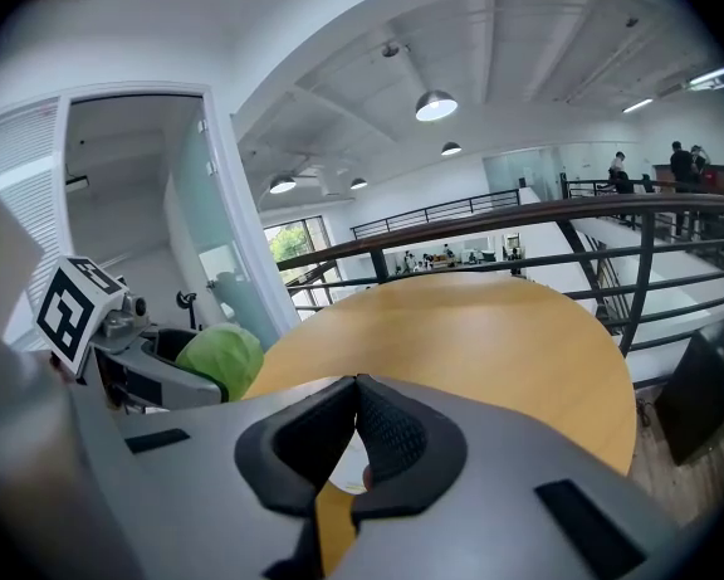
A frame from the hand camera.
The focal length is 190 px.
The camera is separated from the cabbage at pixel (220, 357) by 0.13 m.
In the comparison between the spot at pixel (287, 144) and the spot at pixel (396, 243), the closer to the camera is the spot at pixel (396, 243).
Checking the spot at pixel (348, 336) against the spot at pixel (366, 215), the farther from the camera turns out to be the spot at pixel (366, 215).
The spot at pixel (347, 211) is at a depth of 6.51 m.
